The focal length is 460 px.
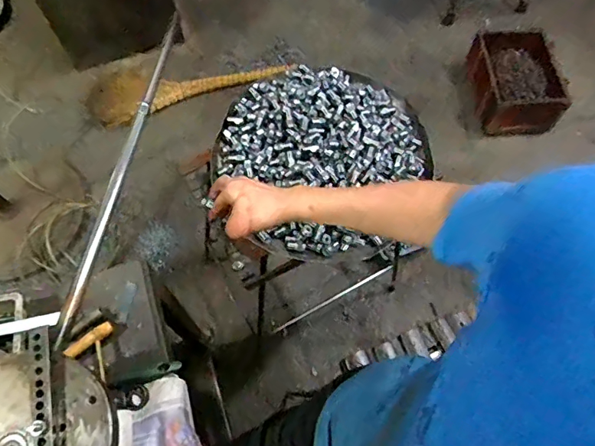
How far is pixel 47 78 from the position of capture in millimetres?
1799

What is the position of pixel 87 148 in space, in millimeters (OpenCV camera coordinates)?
(-760, -272, 1657)

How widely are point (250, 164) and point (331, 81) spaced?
0.741 ft

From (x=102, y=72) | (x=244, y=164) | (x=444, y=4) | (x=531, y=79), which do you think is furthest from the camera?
(x=444, y=4)

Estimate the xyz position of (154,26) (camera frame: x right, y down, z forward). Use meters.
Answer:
(-0.545, -0.749, 1.742)

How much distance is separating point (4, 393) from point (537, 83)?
172.8 centimetres

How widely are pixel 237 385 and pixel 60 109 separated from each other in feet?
4.060

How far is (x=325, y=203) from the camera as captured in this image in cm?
53.5

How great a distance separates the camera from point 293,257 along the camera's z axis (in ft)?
2.394

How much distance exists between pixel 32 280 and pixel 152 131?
25.33 inches

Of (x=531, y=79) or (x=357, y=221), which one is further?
(x=531, y=79)

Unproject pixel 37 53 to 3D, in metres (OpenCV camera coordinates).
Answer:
(-1.055, -0.689, 1.851)

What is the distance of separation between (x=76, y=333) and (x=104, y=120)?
125.3 centimetres

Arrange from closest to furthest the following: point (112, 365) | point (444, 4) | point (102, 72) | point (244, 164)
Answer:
point (112, 365)
point (244, 164)
point (102, 72)
point (444, 4)

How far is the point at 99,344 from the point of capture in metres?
0.605

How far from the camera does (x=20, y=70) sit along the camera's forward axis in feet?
5.955

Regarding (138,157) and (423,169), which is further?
(138,157)

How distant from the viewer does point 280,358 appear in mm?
1307

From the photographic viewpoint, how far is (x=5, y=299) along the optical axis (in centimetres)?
61.2

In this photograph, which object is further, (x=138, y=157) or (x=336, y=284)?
(x=138, y=157)

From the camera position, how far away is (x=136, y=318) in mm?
643

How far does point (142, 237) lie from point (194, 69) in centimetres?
77.7

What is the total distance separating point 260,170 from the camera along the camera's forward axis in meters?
0.786
